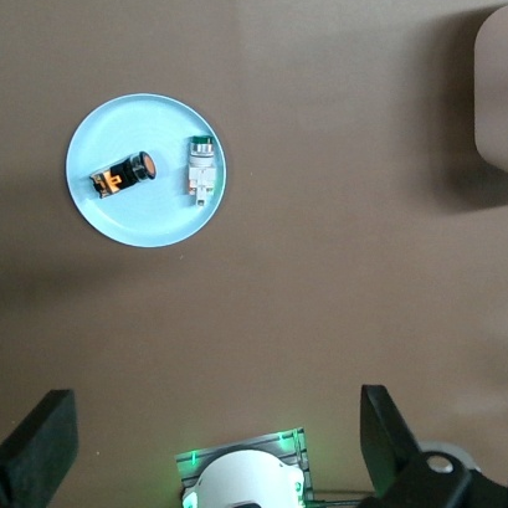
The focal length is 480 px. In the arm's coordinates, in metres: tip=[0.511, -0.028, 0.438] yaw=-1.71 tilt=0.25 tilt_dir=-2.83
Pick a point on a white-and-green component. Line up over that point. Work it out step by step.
White-and-green component: pixel (201, 169)
Where the gripper would land: (202, 158)
Gap right in the image ≈ -0.001 m
Gap up in the image ≈ -0.012 m
Image right, in the arm's axes = (cos(yaw), sin(yaw)) = (cos(-1.71), sin(-1.71)) = (-0.139, -0.990)
Image up, in the arm's axes = (-sin(yaw), cos(yaw)) = (0.990, -0.139)
Move = gap right × image right + gap up × image up = -0.001 × (-0.139, -0.990) + (-0.012) × (0.990, -0.139) = (-0.012, 0.003) m
Target = tip + move = (0.511, -0.028) + (-0.012, 0.003) = (0.499, -0.025) m
Length of the move = √((-0.012)² + 0.003²) = 0.012 m
Lined up before the move (within 0.02 m)? 0.012 < 0.02, so yes
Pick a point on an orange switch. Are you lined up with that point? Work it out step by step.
Orange switch: pixel (122, 175)
Where the gripper would land: (202, 158)
Gap right in the image ≈ -0.092 m
Gap up in the image ≈ -0.015 m
Image right, in the arm's axes = (cos(yaw), sin(yaw)) = (cos(-1.71), sin(-1.71)) = (-0.139, -0.990)
Image up, in the arm's axes = (-sin(yaw), cos(yaw)) = (0.990, -0.139)
Move = gap right × image right + gap up × image up = -0.092 × (-0.139, -0.990) + (-0.015) × (0.990, -0.139) = (-0.002, 0.093) m
Target = tip + move = (0.511, -0.028) + (-0.002, 0.093) = (0.509, 0.065) m
Length of the move = √((-0.002)² + 0.093²) = 0.093 m
Lined up (within 0.02 m)? 0.093 ≥ 0.02, so no
